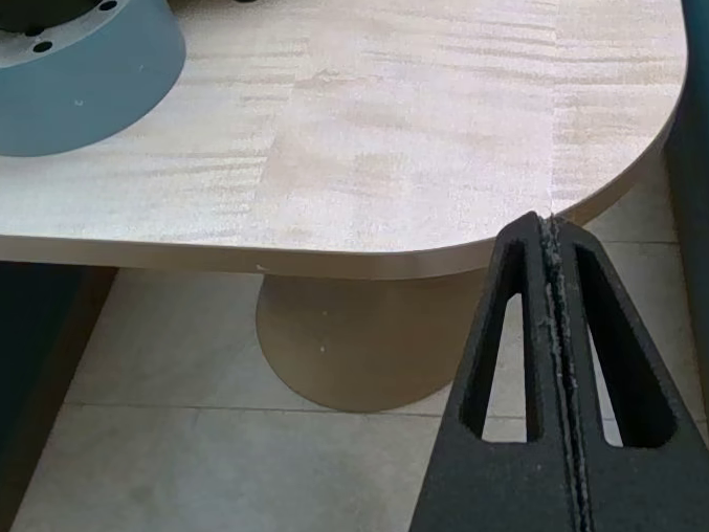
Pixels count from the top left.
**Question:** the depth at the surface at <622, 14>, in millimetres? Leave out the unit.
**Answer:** 341

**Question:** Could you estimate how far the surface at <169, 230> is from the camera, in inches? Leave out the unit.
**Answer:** 12.2

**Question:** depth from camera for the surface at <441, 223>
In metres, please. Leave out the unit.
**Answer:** 0.283

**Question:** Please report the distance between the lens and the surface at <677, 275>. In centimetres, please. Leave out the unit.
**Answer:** 98.8

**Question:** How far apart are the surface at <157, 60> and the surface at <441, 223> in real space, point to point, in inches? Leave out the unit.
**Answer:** 6.5

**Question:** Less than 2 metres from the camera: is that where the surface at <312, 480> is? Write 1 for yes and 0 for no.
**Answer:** 1

